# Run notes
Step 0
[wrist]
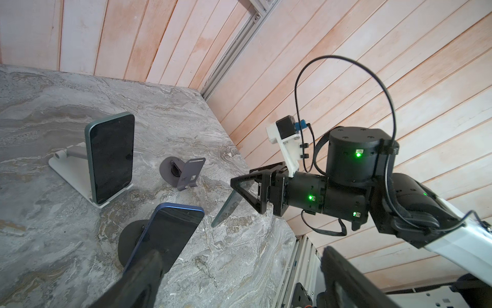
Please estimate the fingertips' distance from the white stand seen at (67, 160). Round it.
Around 15 inches, I'd say.
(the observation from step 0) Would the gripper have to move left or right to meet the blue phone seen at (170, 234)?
That's left.
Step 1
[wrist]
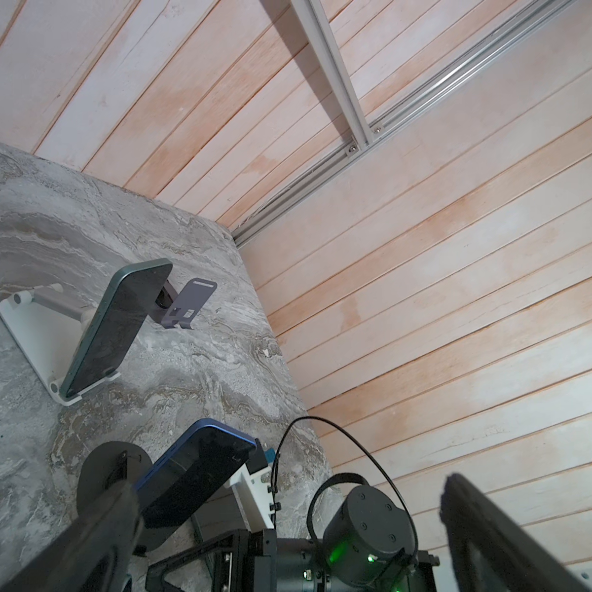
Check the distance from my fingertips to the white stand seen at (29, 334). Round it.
Distance is 13 inches.
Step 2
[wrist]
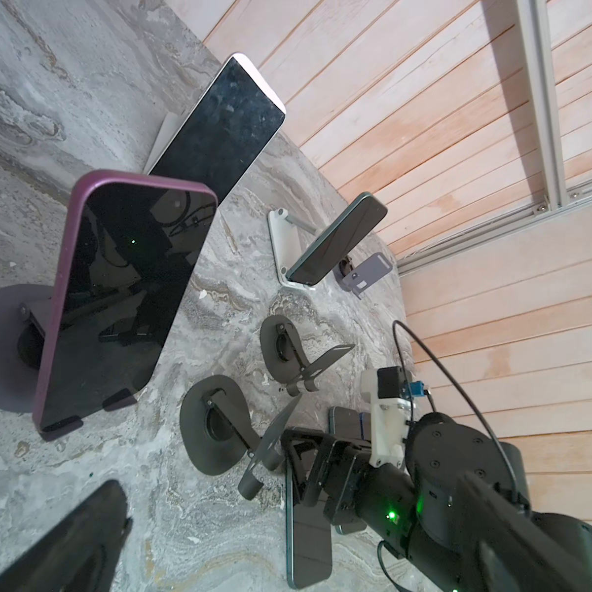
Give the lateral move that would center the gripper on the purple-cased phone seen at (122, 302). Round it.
I'd say 3 inches to the left.
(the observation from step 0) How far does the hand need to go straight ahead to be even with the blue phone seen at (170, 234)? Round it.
That'd be 5 inches.
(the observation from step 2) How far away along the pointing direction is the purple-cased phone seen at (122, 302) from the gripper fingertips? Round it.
4 inches or so.
